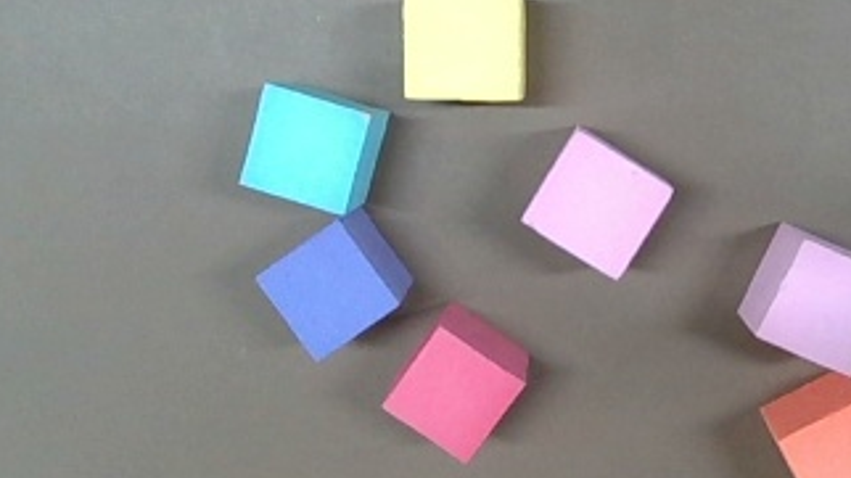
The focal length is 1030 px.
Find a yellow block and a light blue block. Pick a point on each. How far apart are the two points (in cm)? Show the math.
Yellow block: at (466, 33), depth ~ 55.4 cm
Light blue block: at (315, 143), depth ~ 56.5 cm
Offset in the image plane ~ 10.3 cm
Depth offset = 56.5 - 55.4 = 1.1 cm
Total distance = sqrt(offset in the image plane**2 + depth offset**2) = sqrt(10.3**2 + 1.1**2) = 10.4 cm
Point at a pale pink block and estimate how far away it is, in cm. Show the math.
Location: (820, 297)
Edges: (790, 353), (842, 249)
Size in pixels = sqrt((842 - 790)**2 + (353 - 249)**2) = 116 px
Physical size ~ 6.5 cm
Distance from the camera = focal length * physical size / size in pixels = 1030 * 6.5 / 116 = 57.7 cm
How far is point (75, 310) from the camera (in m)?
0.642
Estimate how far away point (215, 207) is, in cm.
63.1
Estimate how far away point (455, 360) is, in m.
0.579
